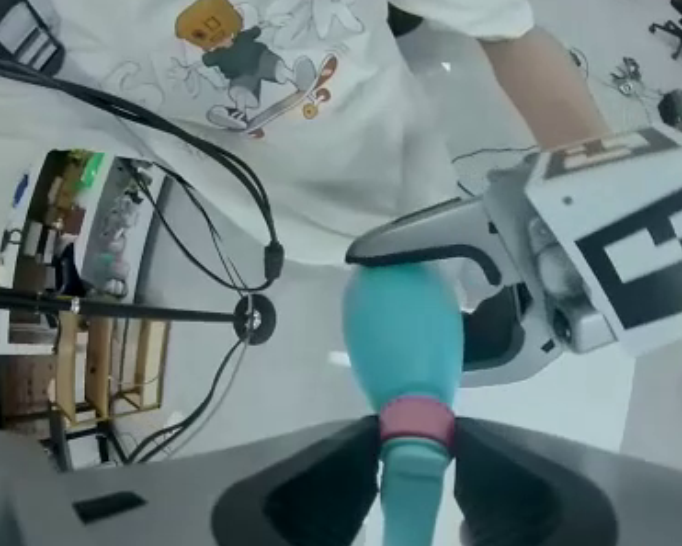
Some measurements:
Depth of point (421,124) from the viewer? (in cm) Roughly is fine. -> 38 cm
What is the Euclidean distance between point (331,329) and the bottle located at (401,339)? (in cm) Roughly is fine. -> 143 cm
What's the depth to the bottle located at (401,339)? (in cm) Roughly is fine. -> 12 cm
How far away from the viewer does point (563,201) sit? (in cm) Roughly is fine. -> 7 cm
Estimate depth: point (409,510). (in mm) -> 90 mm
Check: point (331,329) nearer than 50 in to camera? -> no
